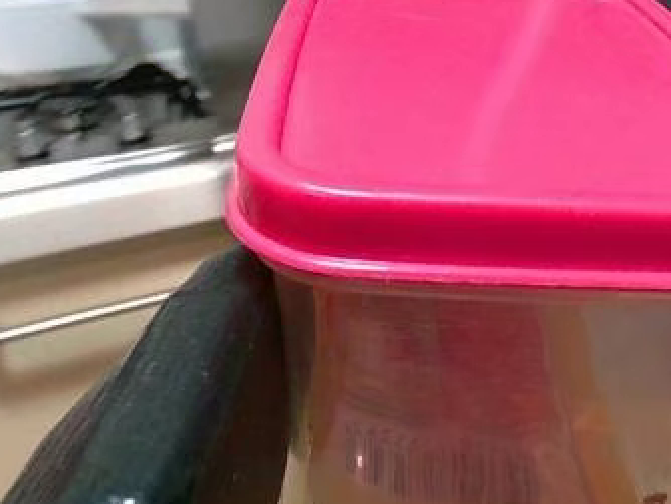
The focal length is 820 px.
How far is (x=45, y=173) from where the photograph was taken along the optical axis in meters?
0.676

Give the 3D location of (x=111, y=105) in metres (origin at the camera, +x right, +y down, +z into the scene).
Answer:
(-0.232, -0.155, 0.887)

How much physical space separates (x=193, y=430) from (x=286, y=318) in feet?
0.072

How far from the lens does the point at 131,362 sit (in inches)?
2.86

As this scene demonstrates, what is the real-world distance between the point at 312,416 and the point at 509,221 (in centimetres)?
3.6

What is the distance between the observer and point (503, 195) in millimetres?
71

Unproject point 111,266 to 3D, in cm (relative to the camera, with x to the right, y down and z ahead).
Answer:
(-17.1, 1.0, 66.5)

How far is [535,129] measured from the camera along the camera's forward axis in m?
0.087

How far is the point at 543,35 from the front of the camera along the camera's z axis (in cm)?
12.0

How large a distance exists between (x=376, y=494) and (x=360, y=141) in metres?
0.045

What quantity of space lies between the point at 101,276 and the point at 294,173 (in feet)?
2.024

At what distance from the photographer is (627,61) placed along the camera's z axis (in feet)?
0.364

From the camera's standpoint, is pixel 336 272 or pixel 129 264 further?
pixel 129 264

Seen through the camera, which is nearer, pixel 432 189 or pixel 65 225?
pixel 432 189

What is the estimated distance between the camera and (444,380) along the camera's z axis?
85 mm

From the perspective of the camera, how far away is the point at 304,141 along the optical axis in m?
0.083

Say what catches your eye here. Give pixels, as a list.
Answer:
- container (525,318)

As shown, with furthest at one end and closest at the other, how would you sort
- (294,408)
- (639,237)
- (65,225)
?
(65,225) > (294,408) > (639,237)
